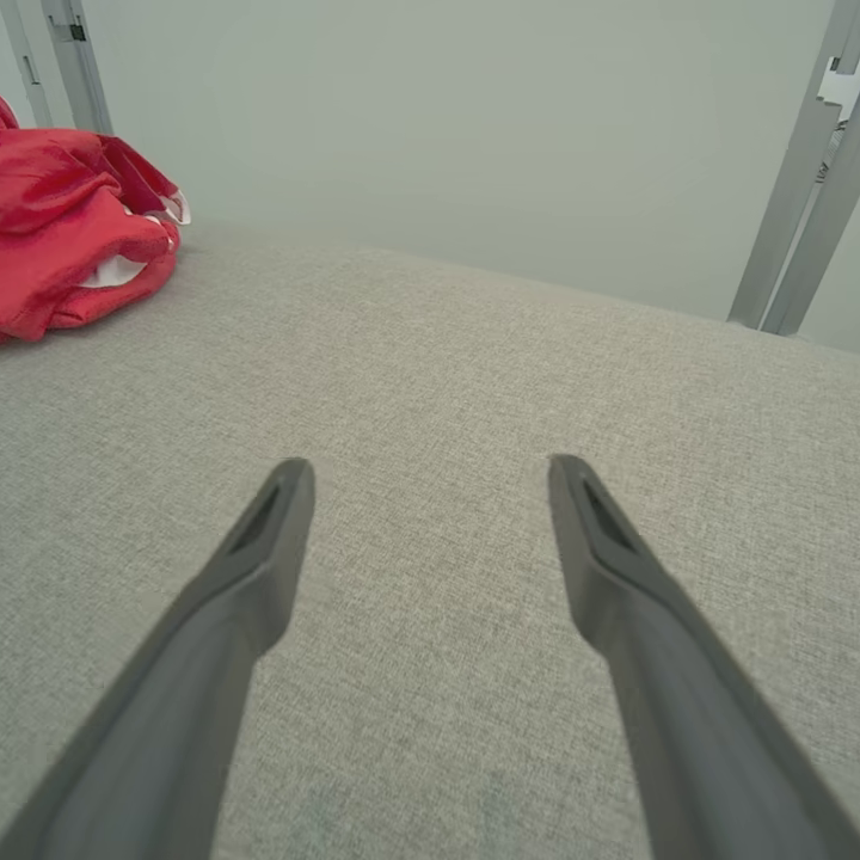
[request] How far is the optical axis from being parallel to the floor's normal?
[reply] roughly 49°
